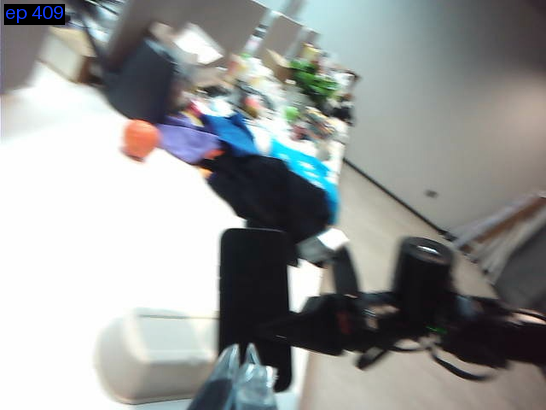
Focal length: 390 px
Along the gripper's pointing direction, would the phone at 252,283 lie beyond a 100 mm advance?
Yes.
